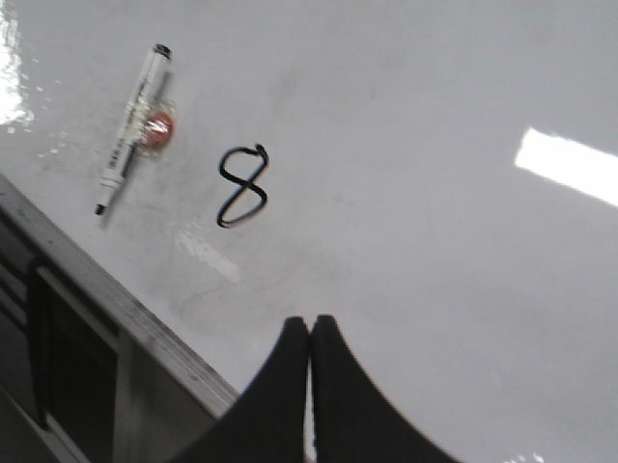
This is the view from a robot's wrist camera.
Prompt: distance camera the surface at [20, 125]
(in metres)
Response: 0.417 m

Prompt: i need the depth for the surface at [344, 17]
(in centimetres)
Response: 34.4 cm

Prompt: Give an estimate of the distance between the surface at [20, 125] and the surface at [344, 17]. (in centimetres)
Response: 29.4 cm

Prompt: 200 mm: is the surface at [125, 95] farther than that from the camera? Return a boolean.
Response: true

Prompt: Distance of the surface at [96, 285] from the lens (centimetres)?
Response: 33.2 cm

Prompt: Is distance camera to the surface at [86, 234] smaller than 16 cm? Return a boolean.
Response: false

